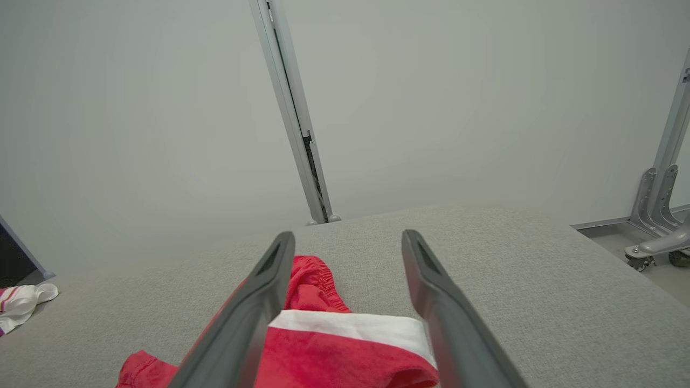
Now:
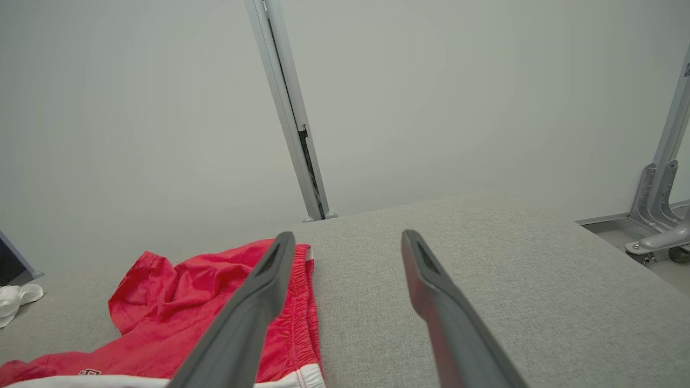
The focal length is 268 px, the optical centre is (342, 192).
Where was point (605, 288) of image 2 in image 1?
[594, 290]
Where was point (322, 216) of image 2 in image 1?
[326, 220]
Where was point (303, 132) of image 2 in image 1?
[307, 138]
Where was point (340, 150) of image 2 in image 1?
[343, 154]
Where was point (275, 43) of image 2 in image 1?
[280, 52]
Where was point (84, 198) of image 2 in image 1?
[95, 201]
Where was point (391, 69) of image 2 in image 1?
[393, 76]
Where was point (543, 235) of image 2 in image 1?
[537, 240]
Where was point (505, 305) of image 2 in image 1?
[498, 306]
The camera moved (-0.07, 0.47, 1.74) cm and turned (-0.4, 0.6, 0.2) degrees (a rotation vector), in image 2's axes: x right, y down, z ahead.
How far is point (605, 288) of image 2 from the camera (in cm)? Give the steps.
In image 1: (594, 290)
Lens distortion: too large to triangulate
Estimated depth ≈ 25.4 cm
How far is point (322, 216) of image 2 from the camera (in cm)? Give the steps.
In image 1: (326, 220)
Lens distortion: small
Without the rotation = (326, 220) rotated by (0.4, -0.6, -0.2) degrees = (323, 218)
Parallax in y = 218 − 216 = 2 px, too small to triangulate
Estimated depth ≈ 82.4 cm
